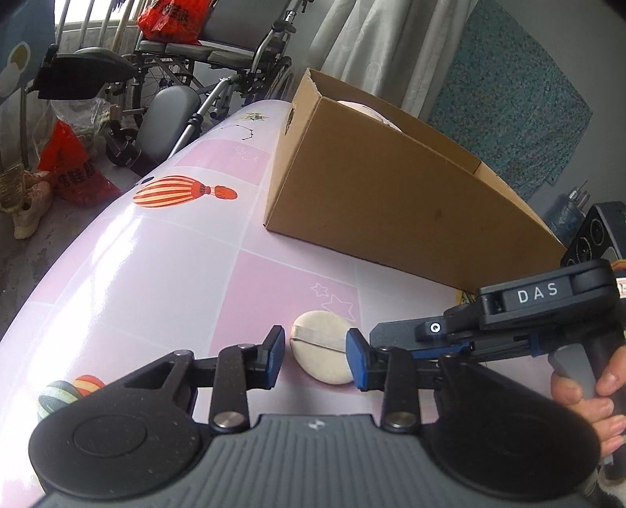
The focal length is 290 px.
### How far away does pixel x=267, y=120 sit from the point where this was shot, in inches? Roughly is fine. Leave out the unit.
18

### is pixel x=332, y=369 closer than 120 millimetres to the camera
no

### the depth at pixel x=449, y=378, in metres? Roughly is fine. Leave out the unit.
0.07

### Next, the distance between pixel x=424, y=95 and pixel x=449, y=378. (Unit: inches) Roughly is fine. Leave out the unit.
39

